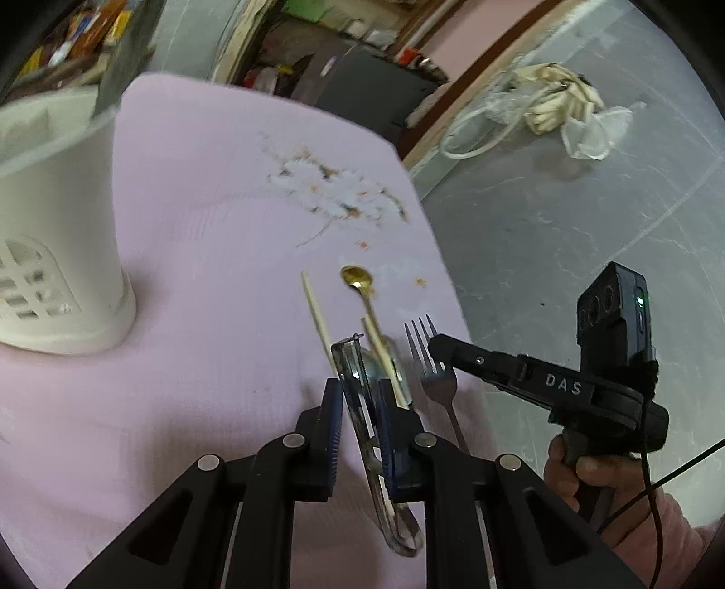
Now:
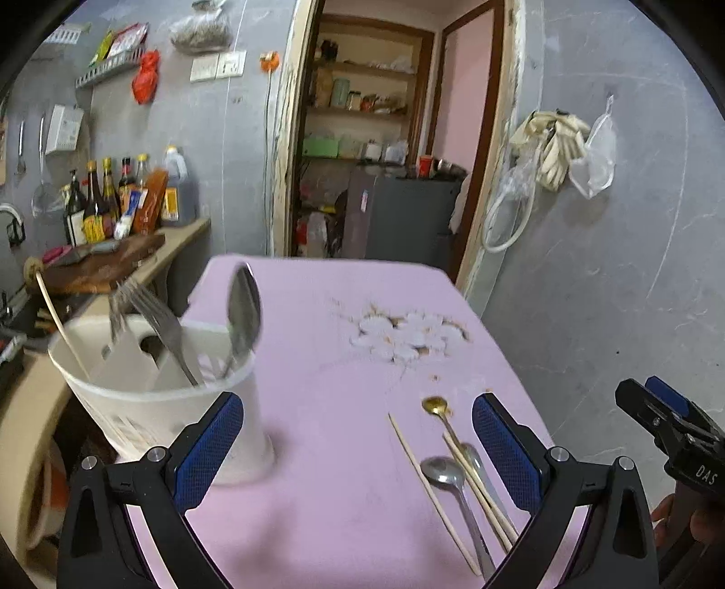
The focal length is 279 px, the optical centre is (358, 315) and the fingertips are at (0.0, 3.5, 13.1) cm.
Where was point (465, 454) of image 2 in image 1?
[384, 350]
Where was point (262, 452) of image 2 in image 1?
[115, 303]
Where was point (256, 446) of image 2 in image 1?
[104, 291]
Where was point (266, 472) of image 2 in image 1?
[119, 339]
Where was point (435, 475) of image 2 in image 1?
[346, 369]
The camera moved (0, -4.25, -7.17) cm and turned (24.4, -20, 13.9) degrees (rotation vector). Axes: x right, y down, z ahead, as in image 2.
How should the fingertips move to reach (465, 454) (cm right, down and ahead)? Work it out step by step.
In image 1: (384, 350)
Lens distortion: too large to triangulate
Estimated depth: about 24.3 cm
Right of the camera: about 10.8 cm
Down from the camera: about 14.1 cm
From the fingertips = (right, down, depth) - fingertips = (10.8, 14.1, 24.3) - (0.0, 3.5, 13.1) = (10.8, 10.6, 11.2) cm
Between the fingers? no
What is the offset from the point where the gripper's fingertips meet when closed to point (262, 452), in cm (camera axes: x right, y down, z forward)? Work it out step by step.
In image 1: (115, 303)
Lens distortion: too large to triangulate
Estimated depth: about 20.1 cm
Right of the camera: about -7.9 cm
Down from the camera: about 11.3 cm
From the fingertips = (right, down, depth) - fingertips = (-7.9, 11.3, 20.1) - (0.0, 3.5, 13.1) = (-7.9, 7.8, 7.0) cm
Between the fingers? no
